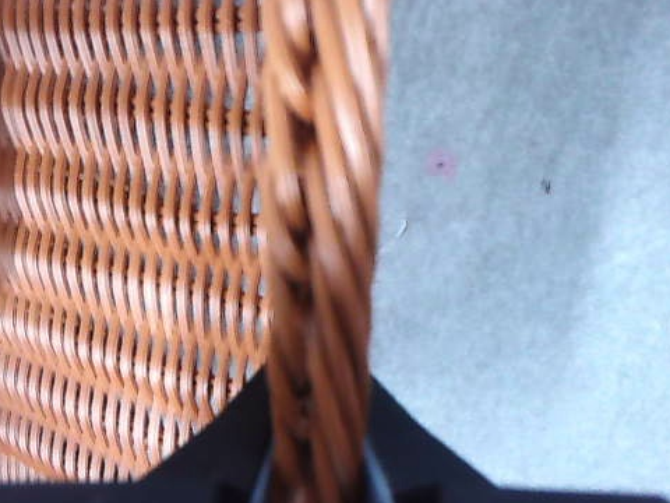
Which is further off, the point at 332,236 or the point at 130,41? The point at 130,41 lies farther out.
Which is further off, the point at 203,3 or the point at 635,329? The point at 635,329 lies farther out.
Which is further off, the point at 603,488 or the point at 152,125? The point at 603,488 lies farther out.
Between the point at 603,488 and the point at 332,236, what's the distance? Roughly 0.222 meters.
